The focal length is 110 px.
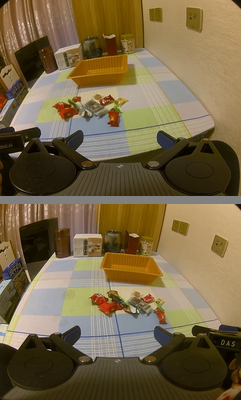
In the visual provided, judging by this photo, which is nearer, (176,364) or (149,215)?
(176,364)

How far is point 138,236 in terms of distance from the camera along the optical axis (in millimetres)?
686

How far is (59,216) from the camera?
1.114 meters

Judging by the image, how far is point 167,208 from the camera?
2.000 ft

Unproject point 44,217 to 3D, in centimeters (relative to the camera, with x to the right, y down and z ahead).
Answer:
(-105.9, -119.0, 103.4)

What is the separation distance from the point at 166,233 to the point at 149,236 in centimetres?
15.0

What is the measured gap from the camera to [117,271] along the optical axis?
465mm

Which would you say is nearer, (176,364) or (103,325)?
(176,364)

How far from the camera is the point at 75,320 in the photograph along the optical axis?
1.070 ft

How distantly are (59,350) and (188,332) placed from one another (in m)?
0.392

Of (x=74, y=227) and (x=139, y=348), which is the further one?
(x=74, y=227)

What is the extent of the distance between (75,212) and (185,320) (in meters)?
1.743

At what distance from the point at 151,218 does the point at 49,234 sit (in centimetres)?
83.6

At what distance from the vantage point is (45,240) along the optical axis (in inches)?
28.10

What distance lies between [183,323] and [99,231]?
795 mm

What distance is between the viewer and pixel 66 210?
3.572 ft

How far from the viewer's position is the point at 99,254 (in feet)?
2.285

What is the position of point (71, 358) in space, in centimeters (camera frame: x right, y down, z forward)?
(-2.9, 3.7, 6.0)

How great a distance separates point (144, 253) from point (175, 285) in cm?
38.9

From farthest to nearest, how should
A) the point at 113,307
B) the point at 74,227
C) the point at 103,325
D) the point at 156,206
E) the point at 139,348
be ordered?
the point at 74,227 → the point at 156,206 → the point at 113,307 → the point at 103,325 → the point at 139,348

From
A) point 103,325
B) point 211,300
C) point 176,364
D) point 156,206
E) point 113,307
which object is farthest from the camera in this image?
point 156,206

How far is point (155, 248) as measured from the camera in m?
0.895

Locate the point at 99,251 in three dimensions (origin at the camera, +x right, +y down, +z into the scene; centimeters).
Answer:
(-12.0, -31.1, 68.3)
